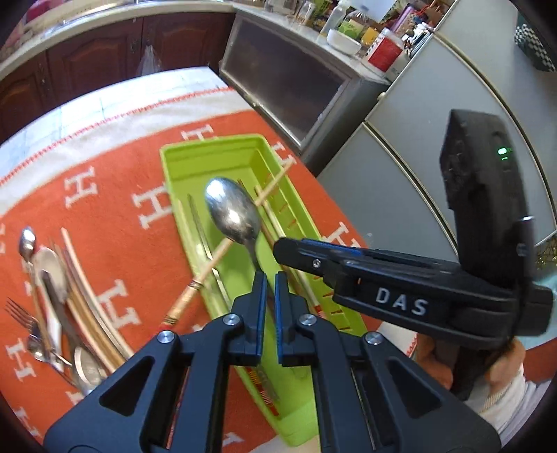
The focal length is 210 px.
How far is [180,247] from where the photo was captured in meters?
0.220

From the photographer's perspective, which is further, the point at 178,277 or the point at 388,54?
the point at 388,54

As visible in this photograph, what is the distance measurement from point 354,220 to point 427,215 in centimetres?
27.4

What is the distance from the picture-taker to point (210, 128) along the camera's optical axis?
318mm

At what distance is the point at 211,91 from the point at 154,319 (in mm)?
411

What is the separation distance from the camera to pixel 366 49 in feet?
1.814

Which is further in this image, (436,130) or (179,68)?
(179,68)

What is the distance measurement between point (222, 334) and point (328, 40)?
2.743 feet

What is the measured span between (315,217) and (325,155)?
1.913ft

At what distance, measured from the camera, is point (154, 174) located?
24.7 centimetres

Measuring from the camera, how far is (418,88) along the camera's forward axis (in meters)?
0.410

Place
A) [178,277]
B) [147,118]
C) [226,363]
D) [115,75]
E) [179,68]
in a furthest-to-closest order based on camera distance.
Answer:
[179,68] → [115,75] → [147,118] → [178,277] → [226,363]

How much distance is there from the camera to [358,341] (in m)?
0.070

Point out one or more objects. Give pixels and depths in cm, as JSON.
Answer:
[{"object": "orange cloth", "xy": [115, 251], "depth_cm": 18.8}, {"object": "green tray", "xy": [174, 167], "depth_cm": 23.2}, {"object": "metal spoon", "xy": [232, 216], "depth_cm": 18.0}]

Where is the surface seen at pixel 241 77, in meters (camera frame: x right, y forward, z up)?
(-0.155, 0.885, 0.706)

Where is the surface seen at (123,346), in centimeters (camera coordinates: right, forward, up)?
(-14.3, 14.5, -12.0)

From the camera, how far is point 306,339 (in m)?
0.075

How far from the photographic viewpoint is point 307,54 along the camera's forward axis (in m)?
0.564
